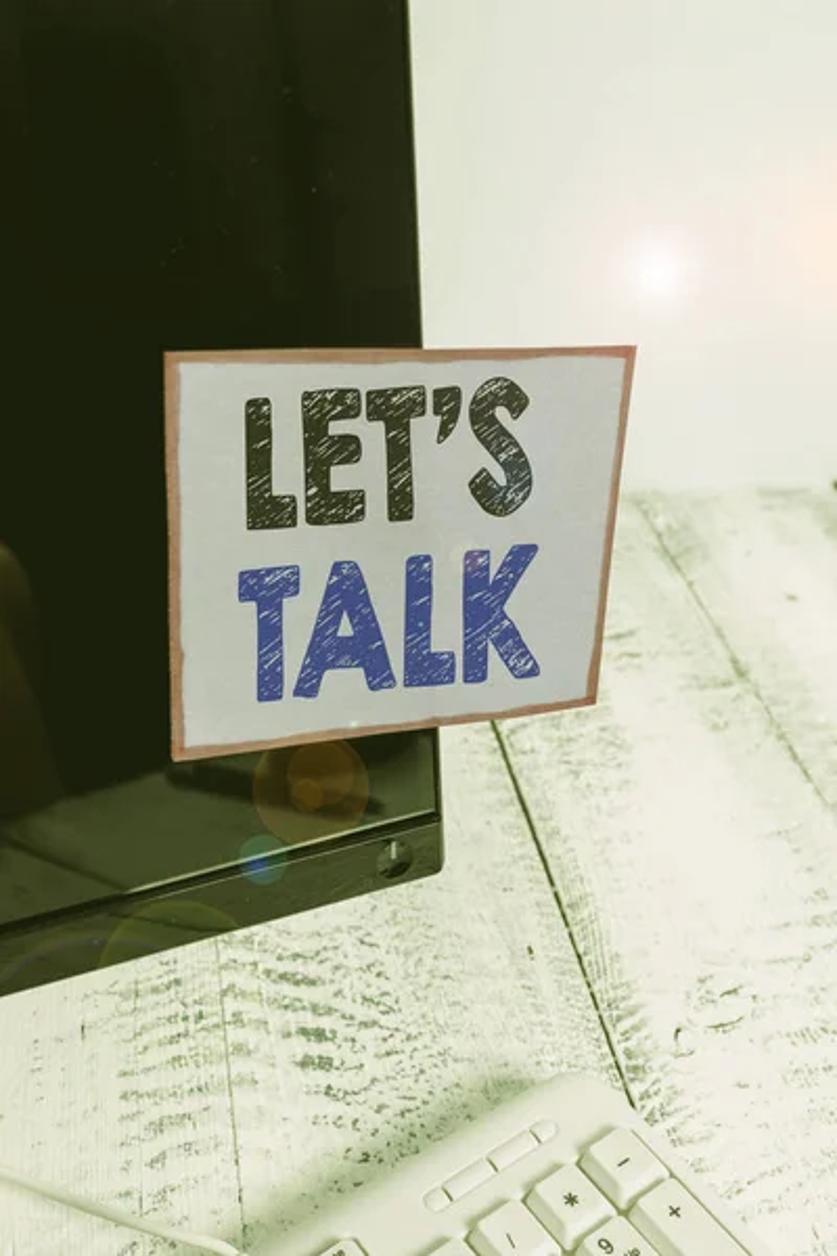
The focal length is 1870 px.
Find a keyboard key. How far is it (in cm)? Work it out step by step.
Location: (570, 1204)
Endpoints: (538, 1183), (601, 1223)
Size in the image = √((601 - 538)² + (1223 - 1183)²) = 75 px
Real size ≈ 1.5 cm
Depth = focal length × real size / size in the image = 1870 × 1.5 / 75 = 37.4 cm
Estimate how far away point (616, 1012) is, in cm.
44.3
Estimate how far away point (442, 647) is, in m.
0.418
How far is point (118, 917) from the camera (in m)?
0.423
